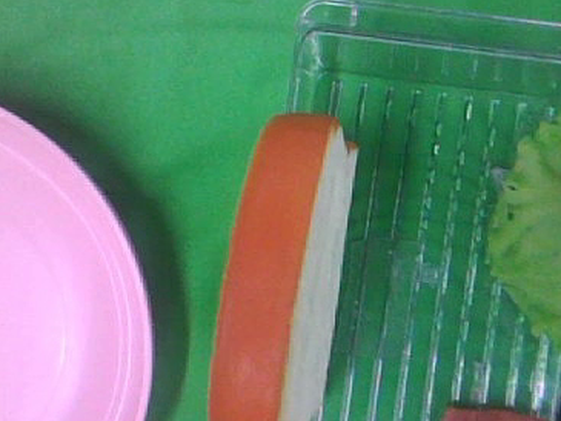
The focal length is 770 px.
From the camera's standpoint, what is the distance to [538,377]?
1.044 ft

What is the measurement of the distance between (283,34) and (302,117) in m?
0.12

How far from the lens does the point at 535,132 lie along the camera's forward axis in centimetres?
32.0

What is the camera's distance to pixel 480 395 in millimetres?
319

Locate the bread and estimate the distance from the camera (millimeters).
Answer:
(285, 280), 194 millimeters

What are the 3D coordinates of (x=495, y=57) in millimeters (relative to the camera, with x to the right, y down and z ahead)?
(89, -63, 322)

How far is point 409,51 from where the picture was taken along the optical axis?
32.3 centimetres

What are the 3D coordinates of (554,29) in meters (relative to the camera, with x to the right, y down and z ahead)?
(0.111, -0.073, 0.318)

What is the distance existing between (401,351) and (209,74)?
0.469 ft

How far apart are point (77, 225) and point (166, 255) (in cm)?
4.0

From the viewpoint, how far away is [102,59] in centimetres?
33.3

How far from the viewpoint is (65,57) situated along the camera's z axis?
1.096ft

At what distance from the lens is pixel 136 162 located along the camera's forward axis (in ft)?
1.08

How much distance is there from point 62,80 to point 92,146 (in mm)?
32

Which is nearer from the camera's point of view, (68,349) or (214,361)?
(214,361)

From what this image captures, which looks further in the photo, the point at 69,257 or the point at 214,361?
the point at 69,257

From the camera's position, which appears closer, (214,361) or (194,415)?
(214,361)

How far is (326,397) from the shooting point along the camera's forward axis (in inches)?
12.72
